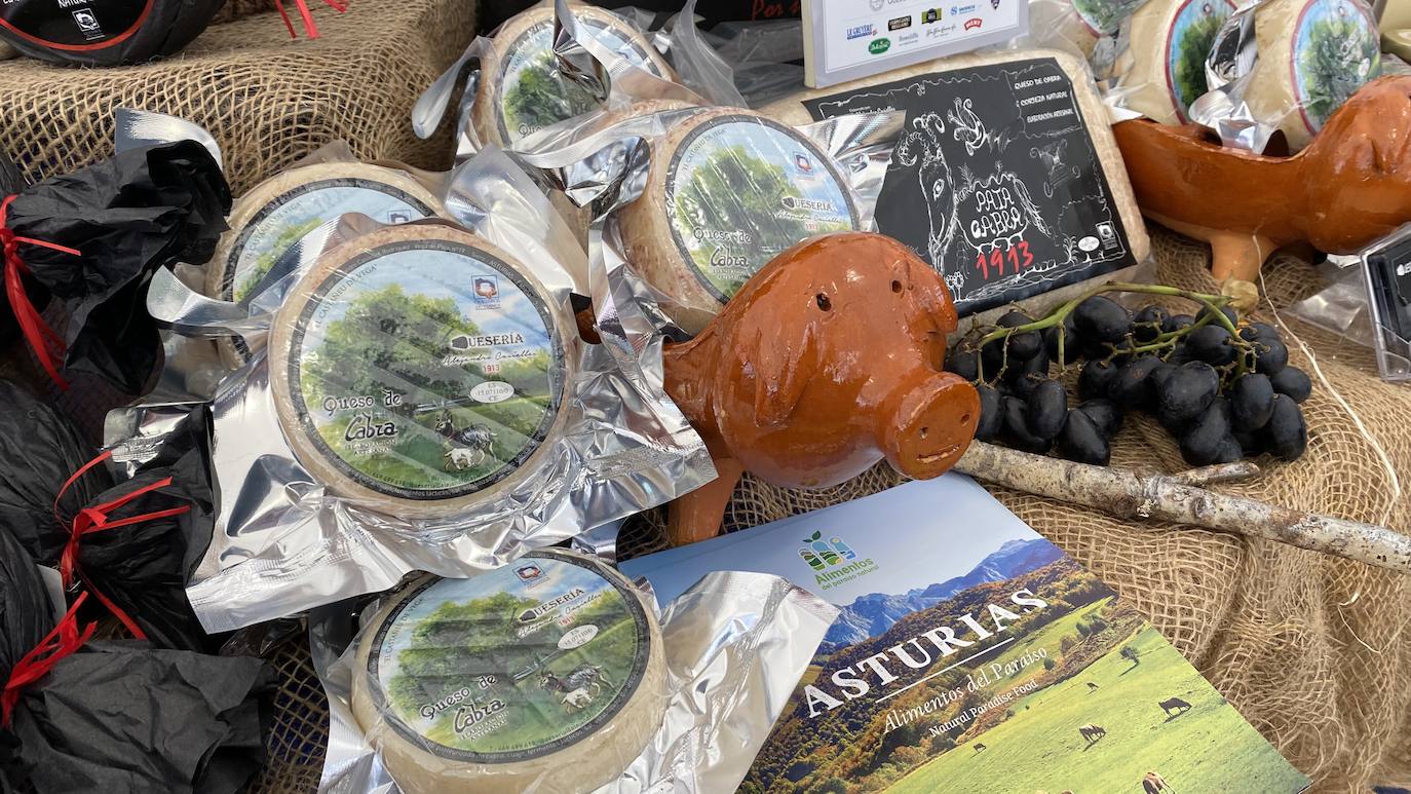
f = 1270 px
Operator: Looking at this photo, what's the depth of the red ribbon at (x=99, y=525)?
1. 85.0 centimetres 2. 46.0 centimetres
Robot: 2.
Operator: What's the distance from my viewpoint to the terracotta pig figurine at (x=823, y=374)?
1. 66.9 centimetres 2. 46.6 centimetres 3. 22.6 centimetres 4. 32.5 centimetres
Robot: 2.
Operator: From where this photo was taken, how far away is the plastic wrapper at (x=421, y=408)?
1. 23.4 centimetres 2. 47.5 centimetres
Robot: 2.
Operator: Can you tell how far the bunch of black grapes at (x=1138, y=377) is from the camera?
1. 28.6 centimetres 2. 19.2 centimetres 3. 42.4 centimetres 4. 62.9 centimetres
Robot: 4.
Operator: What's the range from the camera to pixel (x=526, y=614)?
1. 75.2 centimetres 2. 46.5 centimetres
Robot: 2.
